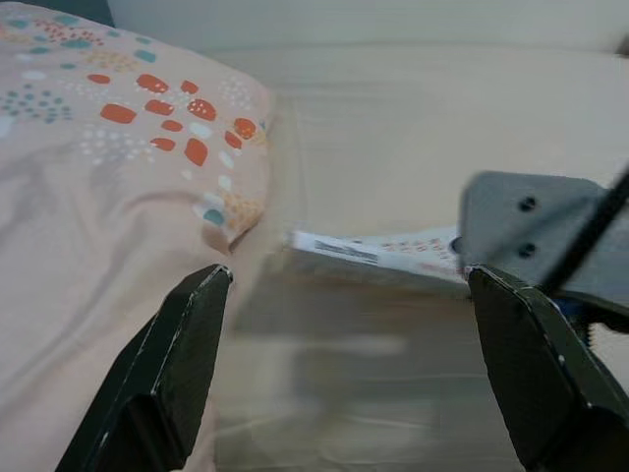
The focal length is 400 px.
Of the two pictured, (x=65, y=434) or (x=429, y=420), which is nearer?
(x=65, y=434)

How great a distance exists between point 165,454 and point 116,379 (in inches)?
0.69

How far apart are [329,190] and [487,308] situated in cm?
38.3

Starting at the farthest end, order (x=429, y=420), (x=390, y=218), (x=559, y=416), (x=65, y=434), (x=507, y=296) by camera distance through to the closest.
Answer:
(x=390, y=218)
(x=429, y=420)
(x=65, y=434)
(x=507, y=296)
(x=559, y=416)

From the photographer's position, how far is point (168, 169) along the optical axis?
34.5 cm

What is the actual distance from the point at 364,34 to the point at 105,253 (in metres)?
0.819

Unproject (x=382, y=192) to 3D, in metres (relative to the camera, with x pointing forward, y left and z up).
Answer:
(0.466, -0.074, 0.049)

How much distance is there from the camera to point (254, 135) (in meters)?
0.496

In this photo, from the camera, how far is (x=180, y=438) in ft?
0.245

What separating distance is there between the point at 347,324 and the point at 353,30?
77.6cm

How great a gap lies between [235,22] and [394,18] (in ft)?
1.147

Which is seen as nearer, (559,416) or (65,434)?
(559,416)

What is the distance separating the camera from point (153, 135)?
37.2 cm

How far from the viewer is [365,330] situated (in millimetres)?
320

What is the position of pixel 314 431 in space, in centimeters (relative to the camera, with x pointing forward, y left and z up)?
(28.7, 0.3, -14.2)

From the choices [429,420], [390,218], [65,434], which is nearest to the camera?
[65,434]

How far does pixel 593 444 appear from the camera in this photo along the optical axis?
2.58 inches

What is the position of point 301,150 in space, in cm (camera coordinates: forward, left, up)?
(55.0, 2.4, 11.5)

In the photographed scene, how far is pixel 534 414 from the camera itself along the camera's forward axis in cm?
7.6

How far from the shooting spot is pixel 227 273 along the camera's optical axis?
4.36 inches

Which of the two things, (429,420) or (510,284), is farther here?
(429,420)

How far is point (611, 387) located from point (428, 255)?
0.311m

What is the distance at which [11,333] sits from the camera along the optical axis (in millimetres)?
214
